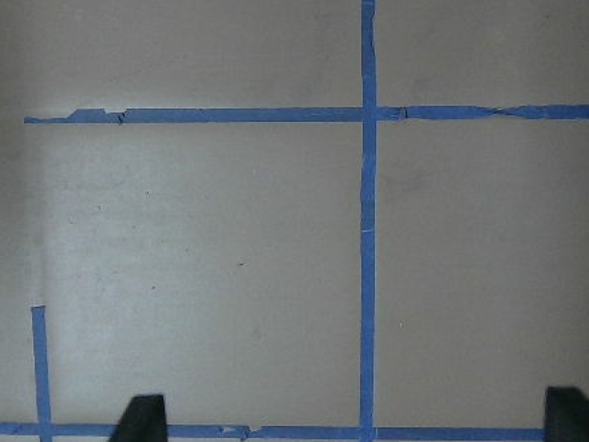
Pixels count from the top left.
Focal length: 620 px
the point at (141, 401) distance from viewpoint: 14.5 centimeters.
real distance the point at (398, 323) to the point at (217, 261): 14.2 centimeters.
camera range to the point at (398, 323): 46.7 centimeters.
